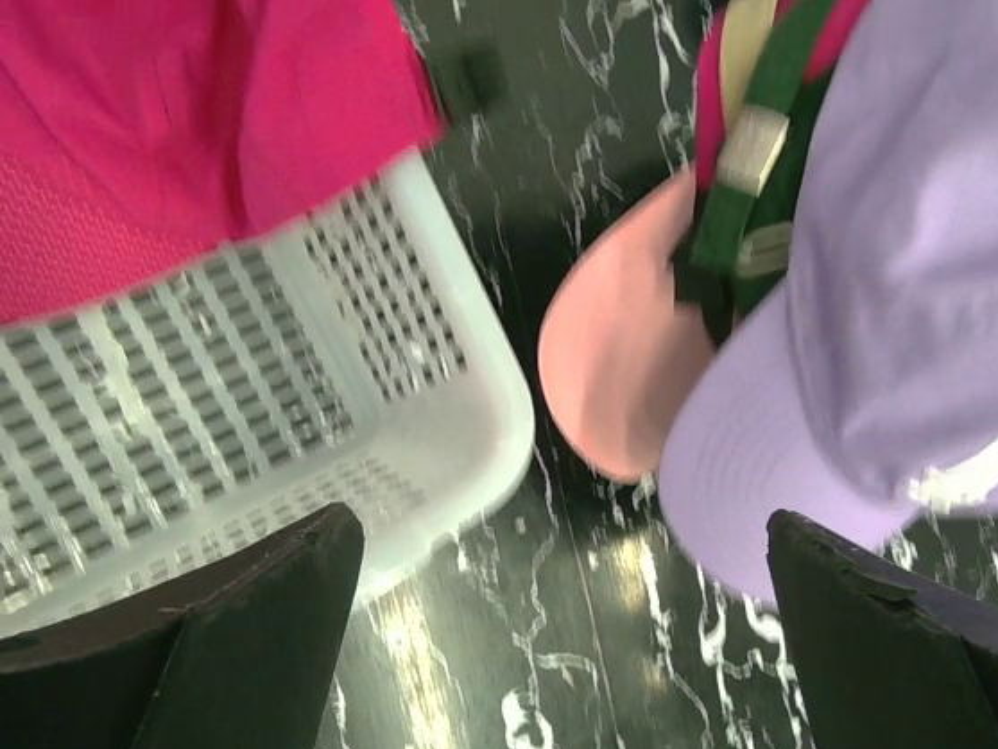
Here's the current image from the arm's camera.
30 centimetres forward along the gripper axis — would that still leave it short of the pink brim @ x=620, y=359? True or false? false
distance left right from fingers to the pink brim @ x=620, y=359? right 2.1 centimetres
